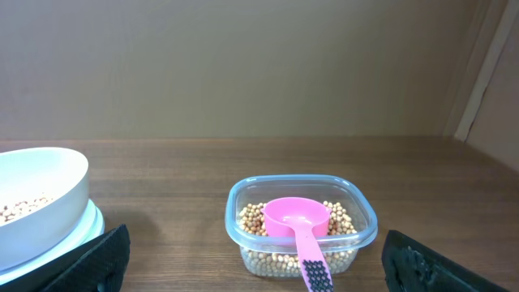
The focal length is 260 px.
Which way, right or left, should you tell someone standing behind the camera and facing the same way to turn so the white scale located at (89,228) is straight ahead? Answer: left
To blur out the part of the bowl located at (44,171) for privacy, which half of the image should I blur, right or left? Answer: left
